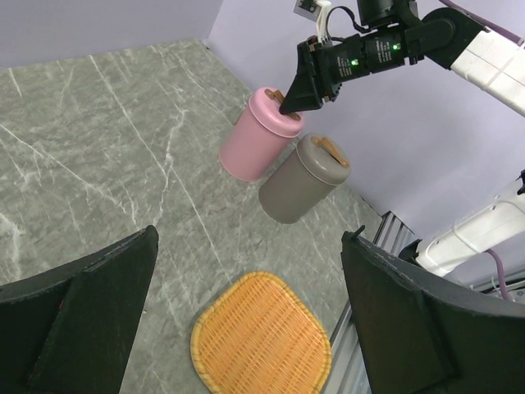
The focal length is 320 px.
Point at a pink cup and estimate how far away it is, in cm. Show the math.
Pixel: (263, 131)
Edge pixels: (238, 119), (279, 155)
Span in the image = sqrt((279 - 238)^2 + (155 - 119)^2) = 55 px
Real span: about 10.0 cm
Distance from the camera = focal length * real span / span in the image = 320 * 10.0 / 55 = 58.2 cm
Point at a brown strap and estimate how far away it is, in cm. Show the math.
Pixel: (323, 143)
Edge pixels: (316, 137), (349, 163)
Span in the image = sqrt((349 - 316)^2 + (163 - 137)^2) = 42 px
Real span: about 7.6 cm
Distance from the camera = focal length * real span / span in the image = 320 * 7.6 / 42 = 57.9 cm
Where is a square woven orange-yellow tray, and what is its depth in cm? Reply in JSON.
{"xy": [259, 342], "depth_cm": 47.7}
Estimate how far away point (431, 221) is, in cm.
83.8
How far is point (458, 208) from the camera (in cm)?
78.8
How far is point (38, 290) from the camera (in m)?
0.08
